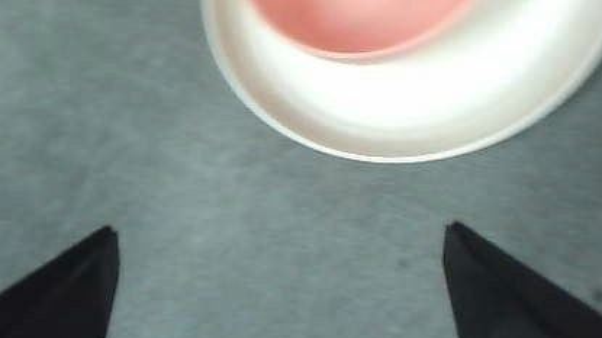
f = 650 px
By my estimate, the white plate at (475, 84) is 31.1 cm from the camera.
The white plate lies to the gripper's right.
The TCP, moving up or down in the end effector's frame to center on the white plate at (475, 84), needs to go 3.8 cm down.
